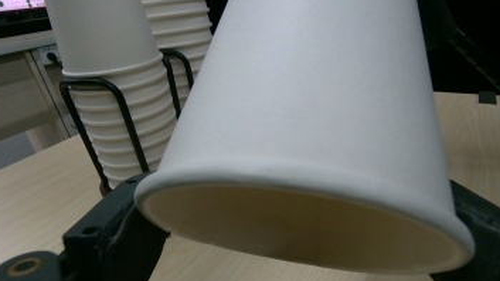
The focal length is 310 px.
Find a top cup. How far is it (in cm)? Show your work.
Location: (102, 31)
Edge pixels: (56, 39), (145, 16)
Span in pixels = sqrt((145 - 56)**2 + (39 - 16)**2) = 92 px
Physical span ~ 7.3 cm
Distance = focal length * physical span / span in pixels = 310 * 7.3 / 92 = 24.6 cm
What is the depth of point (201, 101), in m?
0.069
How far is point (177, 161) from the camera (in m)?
0.062
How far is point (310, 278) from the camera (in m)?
0.215
